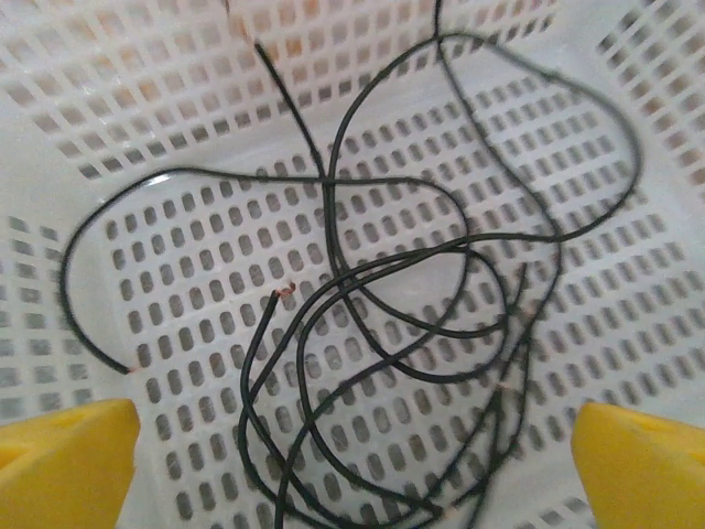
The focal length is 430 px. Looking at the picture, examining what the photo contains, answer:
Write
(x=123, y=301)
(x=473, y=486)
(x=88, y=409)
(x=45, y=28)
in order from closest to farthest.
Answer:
(x=88, y=409), (x=45, y=28), (x=473, y=486), (x=123, y=301)

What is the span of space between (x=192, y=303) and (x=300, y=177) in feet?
0.251

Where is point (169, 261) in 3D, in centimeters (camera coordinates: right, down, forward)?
(-8.7, 0.0, 19.8)

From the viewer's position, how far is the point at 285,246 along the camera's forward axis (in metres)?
0.201

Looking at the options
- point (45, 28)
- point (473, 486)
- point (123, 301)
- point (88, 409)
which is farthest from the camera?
point (123, 301)

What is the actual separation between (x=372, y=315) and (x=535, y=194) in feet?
0.324

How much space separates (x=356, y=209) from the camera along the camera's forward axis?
0.676ft

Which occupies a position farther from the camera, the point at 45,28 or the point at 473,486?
the point at 473,486

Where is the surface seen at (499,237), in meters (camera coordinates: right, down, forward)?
(0.067, -0.011, 0.201)

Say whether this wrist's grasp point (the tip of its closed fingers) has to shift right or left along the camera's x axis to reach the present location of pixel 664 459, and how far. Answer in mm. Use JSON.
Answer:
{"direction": "right", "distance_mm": 49}

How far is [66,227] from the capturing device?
190mm

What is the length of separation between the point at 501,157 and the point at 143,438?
8.12 inches

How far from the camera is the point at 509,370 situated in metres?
0.186

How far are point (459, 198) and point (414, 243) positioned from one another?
0.107 feet

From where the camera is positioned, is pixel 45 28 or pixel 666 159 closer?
pixel 45 28

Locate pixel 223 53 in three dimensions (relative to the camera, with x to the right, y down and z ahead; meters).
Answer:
(-0.055, -0.086, 0.177)

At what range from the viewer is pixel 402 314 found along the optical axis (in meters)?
0.188

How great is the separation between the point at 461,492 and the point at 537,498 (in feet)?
0.096

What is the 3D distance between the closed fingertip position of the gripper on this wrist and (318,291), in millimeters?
100

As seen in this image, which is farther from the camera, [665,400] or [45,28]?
[665,400]

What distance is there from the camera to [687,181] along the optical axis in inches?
8.07

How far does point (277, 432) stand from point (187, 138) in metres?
0.140

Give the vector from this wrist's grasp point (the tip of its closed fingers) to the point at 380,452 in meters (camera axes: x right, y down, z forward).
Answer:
(0.009, 0.044, 0.083)

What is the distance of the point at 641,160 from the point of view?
217 mm

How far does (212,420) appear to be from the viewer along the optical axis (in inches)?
7.04

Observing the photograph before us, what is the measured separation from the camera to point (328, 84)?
0.210 metres

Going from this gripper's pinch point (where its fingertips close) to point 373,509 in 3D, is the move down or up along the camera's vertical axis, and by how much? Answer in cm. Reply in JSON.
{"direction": "down", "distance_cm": 6.4}
